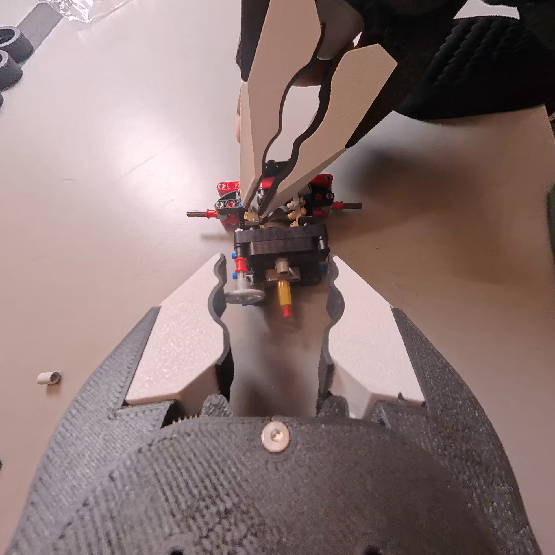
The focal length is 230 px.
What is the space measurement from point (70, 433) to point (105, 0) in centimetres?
48.9

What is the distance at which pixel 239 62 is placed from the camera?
13.9cm

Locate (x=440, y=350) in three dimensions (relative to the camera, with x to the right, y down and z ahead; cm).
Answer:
(11.0, 4.9, 15.8)

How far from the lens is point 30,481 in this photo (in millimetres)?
134

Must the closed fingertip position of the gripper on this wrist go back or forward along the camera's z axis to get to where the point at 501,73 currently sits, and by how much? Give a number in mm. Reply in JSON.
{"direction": "forward", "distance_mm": 69}

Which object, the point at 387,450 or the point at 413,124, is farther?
the point at 413,124

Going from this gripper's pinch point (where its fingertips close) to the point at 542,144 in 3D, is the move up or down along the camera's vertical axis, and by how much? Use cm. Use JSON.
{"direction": "up", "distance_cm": 11.1}

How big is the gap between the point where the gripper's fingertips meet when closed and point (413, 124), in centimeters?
20.6

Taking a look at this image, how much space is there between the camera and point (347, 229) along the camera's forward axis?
7.48 inches

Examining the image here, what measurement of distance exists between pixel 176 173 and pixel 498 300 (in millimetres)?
279

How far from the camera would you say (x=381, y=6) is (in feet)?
0.332

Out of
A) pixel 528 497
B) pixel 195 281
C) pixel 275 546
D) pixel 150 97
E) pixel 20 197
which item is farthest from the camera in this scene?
pixel 150 97

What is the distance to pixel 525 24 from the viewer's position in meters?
0.240

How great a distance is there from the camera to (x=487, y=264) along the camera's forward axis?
178 mm

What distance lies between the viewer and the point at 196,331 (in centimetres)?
8.1

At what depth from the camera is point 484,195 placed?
0.200m

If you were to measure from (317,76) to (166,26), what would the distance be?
283mm

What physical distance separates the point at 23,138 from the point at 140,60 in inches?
5.94

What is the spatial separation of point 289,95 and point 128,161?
17.6 centimetres

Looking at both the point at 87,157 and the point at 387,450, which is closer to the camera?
the point at 387,450

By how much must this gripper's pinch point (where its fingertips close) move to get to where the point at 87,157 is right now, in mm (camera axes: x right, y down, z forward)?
(-178, -98, 65)

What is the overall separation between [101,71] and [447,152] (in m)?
0.376

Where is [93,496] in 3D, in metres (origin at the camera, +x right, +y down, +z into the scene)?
(-0.033, 0.039, 0.042)

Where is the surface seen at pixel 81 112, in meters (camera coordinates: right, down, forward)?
(-0.201, -0.169, 0.239)

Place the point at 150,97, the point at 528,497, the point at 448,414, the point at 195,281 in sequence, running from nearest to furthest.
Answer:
the point at 448,414
the point at 195,281
the point at 528,497
the point at 150,97

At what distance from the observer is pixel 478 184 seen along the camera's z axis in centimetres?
20.4

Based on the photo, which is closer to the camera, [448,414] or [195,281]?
[448,414]
